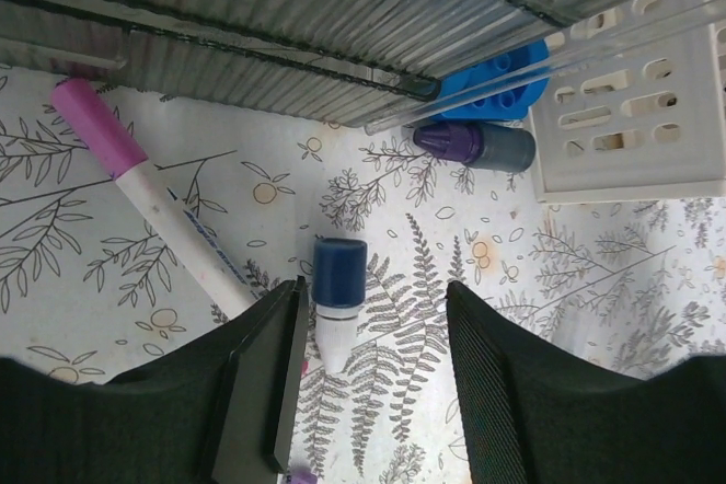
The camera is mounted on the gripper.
In the direction the gripper is pointing, how far off is the lid at (338, 291) in mm?
10
what's the side-to-side gap from the fingers to the lid at (338, 291)
Report lengths in mm.
left: 13
How far ahead of the fingertips is the bottle at (483, 145), measured along the gripper's pointing direction in mm?
74
hmm, the bottle at (483, 145)... left of my hand or right?
right
